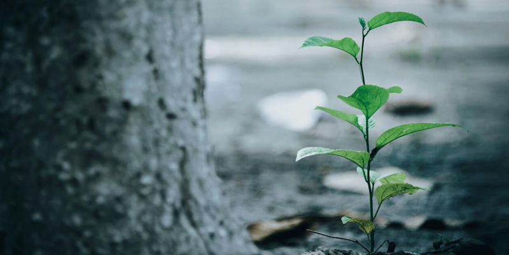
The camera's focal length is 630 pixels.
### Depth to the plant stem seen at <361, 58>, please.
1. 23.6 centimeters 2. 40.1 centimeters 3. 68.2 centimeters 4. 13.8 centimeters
2

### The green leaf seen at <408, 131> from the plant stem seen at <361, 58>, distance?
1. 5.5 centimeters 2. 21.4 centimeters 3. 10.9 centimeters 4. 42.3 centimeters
1

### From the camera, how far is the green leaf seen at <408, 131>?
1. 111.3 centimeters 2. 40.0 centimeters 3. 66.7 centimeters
2

